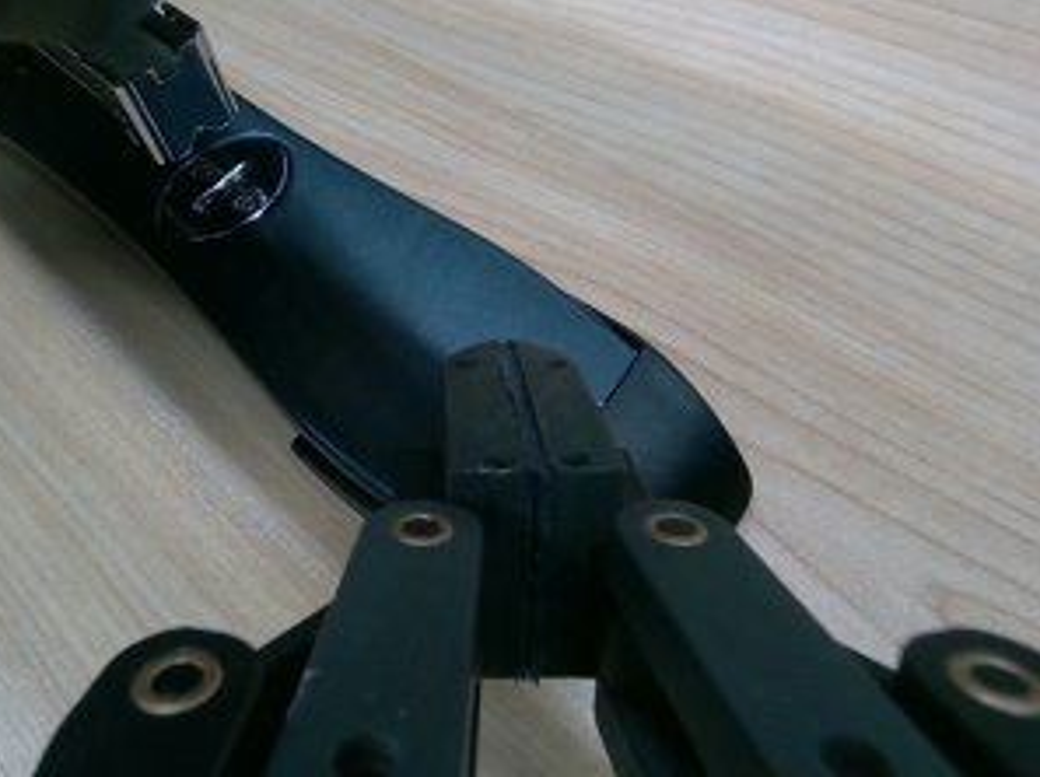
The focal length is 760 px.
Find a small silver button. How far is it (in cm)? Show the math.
Location: (225, 187)
Edges: (167, 214), (290, 161)
Span in pixels = √((290 - 167)² + (214 - 161)²) = 134 px
Actual span ≈ 2.6 cm
Distance = focal length · actual span / span in pixels = 760 · 2.6 / 134 = 14.7 cm
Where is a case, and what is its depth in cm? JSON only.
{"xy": [400, 306], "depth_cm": 13.1}
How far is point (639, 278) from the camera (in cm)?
14.5
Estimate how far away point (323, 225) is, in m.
0.14
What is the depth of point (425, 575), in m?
0.05
